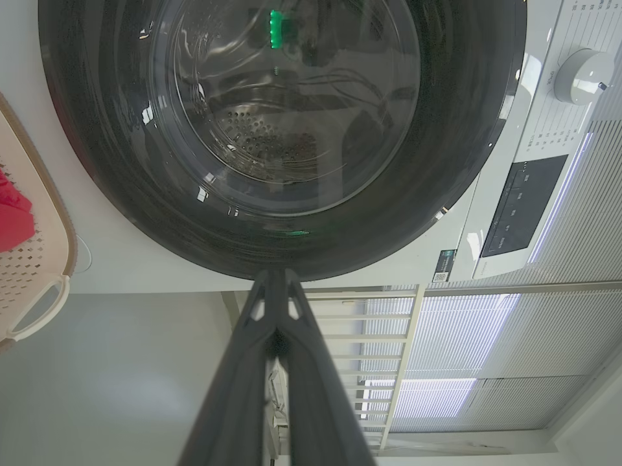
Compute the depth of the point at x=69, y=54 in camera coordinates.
28.1 cm

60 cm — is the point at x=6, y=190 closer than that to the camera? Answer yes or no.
yes

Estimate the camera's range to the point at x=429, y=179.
38.3 cm

